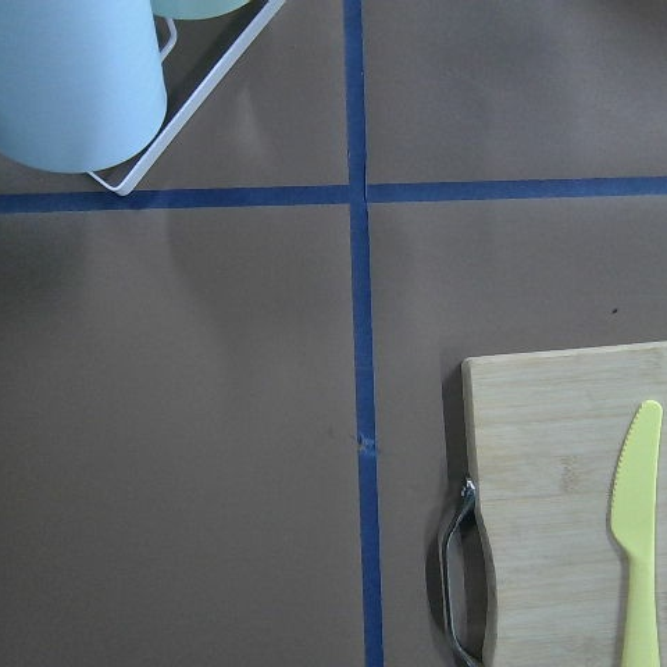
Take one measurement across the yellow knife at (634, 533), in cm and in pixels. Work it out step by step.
True size ≈ 2.1 cm
Edges: (613, 533), (653, 533)
Size in pixels = 653 − 613 = 40 px
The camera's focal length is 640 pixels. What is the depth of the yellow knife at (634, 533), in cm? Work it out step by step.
Distance = focal length × true size / size in pixels = 640 × 2.1 / 40 = 33.6 cm
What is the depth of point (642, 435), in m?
0.33
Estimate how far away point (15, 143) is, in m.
0.23
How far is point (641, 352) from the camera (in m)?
0.33
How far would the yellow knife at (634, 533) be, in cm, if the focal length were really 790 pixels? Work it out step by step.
Distance = focal length × true size / size in pixels = 790 × 2.1 / 40 = 41.5 cm
